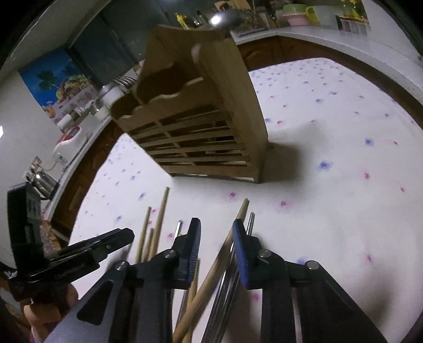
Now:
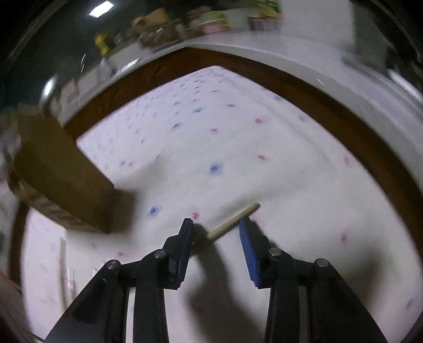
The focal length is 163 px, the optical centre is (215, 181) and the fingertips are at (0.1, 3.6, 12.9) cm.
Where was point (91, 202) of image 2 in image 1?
[256, 143]
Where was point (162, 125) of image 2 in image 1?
[303, 97]
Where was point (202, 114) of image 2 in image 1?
[339, 96]
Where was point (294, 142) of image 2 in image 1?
[412, 139]
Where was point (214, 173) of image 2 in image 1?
[368, 145]
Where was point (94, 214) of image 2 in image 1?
[258, 155]
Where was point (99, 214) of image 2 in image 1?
[260, 158]
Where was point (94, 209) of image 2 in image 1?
[258, 151]
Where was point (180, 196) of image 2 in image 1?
[347, 156]
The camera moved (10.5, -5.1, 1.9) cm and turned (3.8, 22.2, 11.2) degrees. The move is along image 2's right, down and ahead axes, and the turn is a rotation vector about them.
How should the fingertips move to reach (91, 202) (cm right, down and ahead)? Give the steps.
Match in image 1: (256, 143)
Lens distortion: too large to triangulate
Depth by eye ~ 14.0 cm
Right of the camera ~ -13.5 cm
Down from the camera ~ 2.4 cm
From the fingertips = (right, down, depth) - fingertips = (-13.5, 2.4, 14.0) - (0.1, 3.6, 12.9) = (-13.6, -1.2, 1.1) cm
Would closing now pinch that exact spot? no
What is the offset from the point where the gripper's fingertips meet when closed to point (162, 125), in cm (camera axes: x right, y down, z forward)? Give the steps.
Match in image 1: (303, 97)
Lens distortion: too large to triangulate
Depth by eye ~ 23.3 cm
Right of the camera ~ -8.0 cm
Down from the camera ~ -8.5 cm
From the fingertips = (right, down, depth) - fingertips = (-8.0, -8.5, 23.3) - (0.1, 3.6, 12.9) = (-8.1, -12.1, 10.4) cm
Would closing now pinch that exact spot? no
